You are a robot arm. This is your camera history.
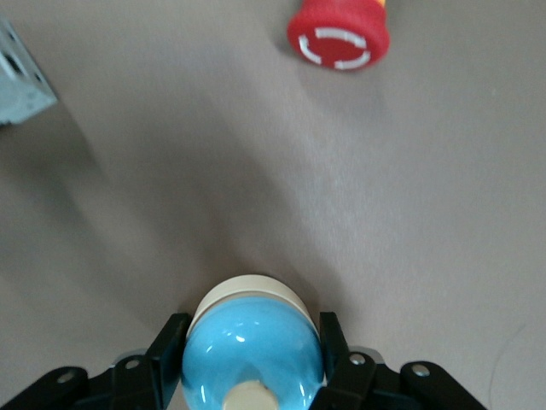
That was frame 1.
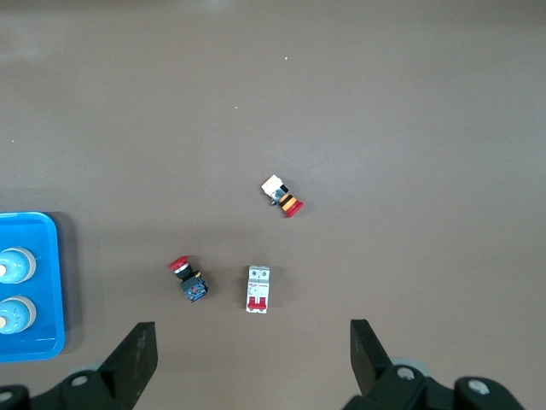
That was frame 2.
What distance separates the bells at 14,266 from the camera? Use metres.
0.553
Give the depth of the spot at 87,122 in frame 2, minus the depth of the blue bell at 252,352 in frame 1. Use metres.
0.469
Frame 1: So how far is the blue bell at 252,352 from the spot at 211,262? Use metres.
0.045
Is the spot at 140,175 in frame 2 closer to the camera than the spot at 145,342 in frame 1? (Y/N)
N.
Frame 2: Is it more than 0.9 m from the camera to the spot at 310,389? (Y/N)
N.
